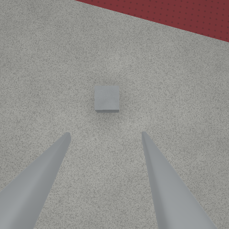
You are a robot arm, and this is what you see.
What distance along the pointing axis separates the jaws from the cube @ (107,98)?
Approx. 8.7 centimeters.

